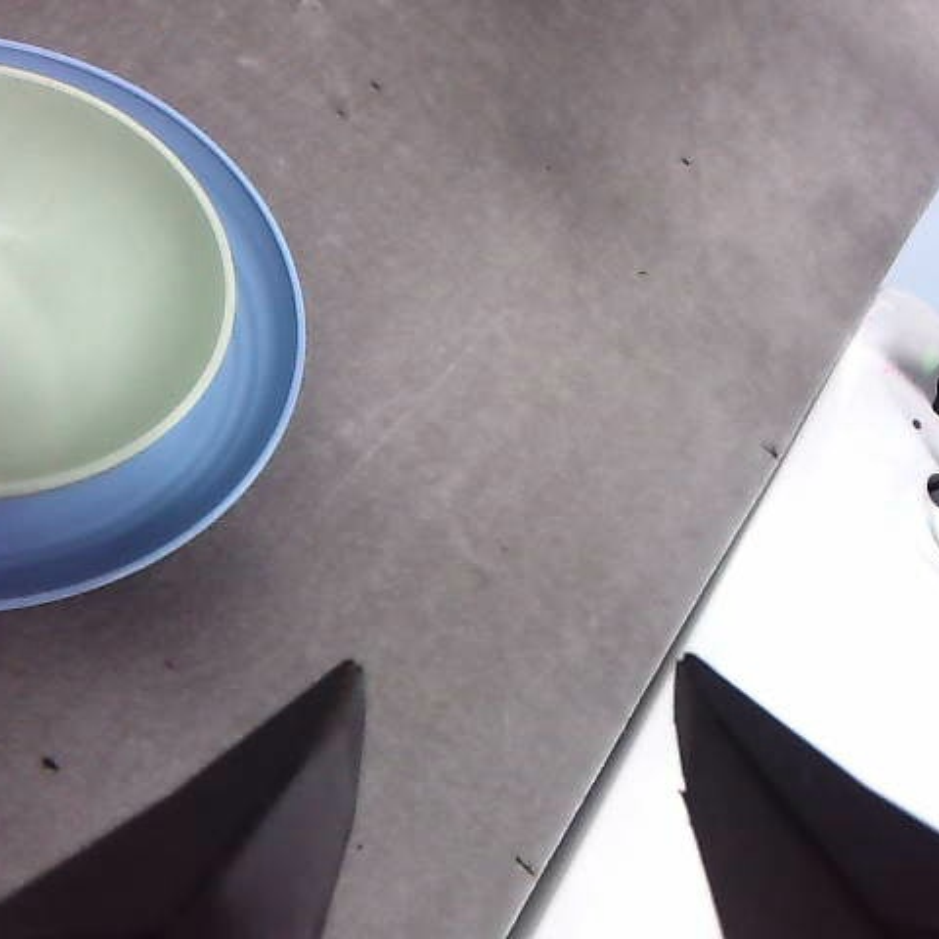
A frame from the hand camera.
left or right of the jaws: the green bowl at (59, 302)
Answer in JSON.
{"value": "left"}
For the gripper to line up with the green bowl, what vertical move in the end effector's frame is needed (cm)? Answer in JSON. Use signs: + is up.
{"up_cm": 2.2}
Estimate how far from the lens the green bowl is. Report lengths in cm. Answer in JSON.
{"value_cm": 28.2}
